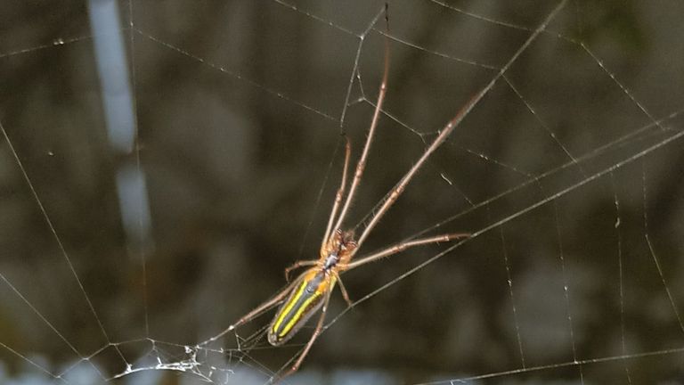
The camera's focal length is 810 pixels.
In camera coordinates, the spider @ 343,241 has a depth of 78 mm.
